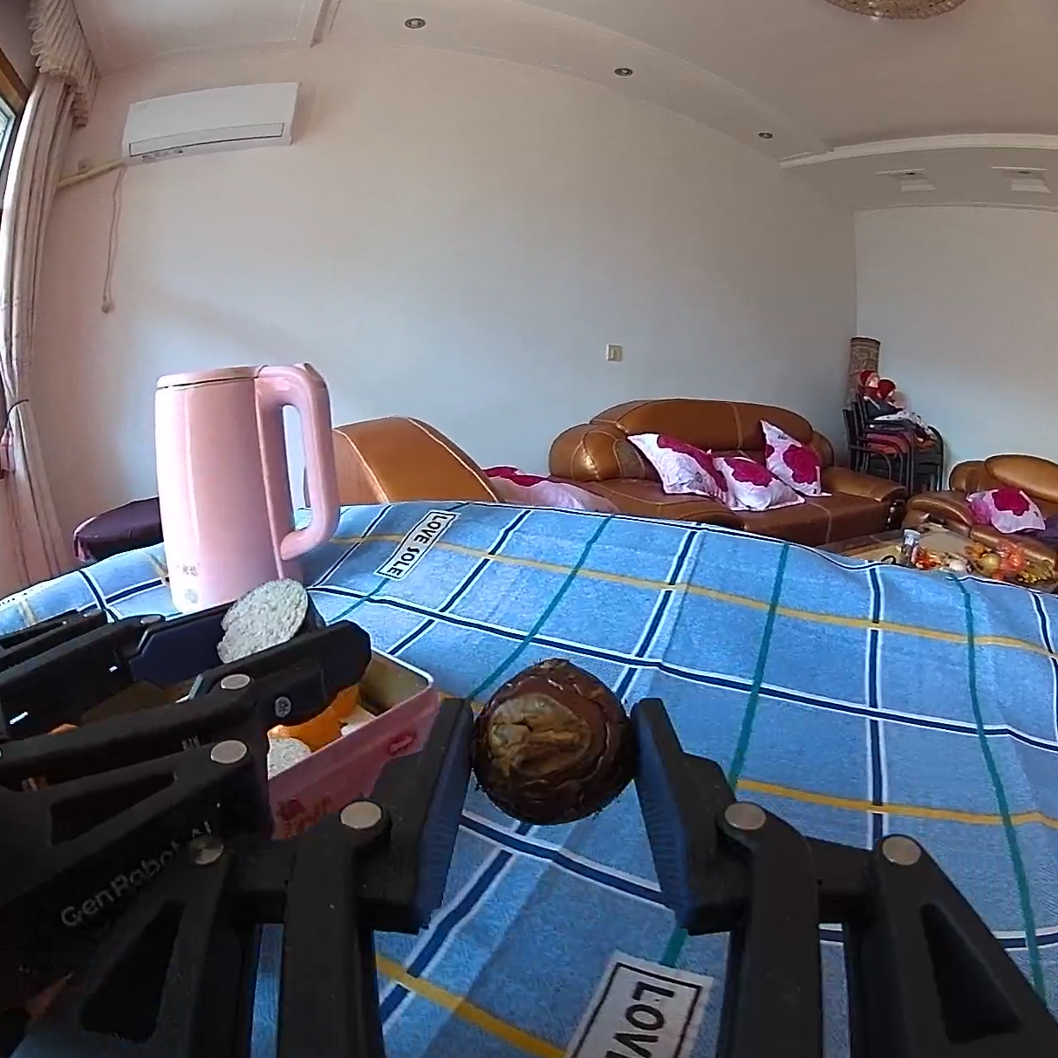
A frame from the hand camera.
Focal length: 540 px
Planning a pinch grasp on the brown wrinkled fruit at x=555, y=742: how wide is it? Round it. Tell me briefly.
Something like 4 cm.
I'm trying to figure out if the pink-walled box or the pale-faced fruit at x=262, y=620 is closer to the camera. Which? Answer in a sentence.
The pale-faced fruit is nearer the lens.
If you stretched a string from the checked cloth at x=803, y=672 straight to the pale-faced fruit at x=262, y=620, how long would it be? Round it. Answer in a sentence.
My estimate is 30 cm.
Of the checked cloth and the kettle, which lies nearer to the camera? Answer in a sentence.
The checked cloth is closest.
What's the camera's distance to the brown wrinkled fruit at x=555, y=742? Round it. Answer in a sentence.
Its depth is about 11 cm.
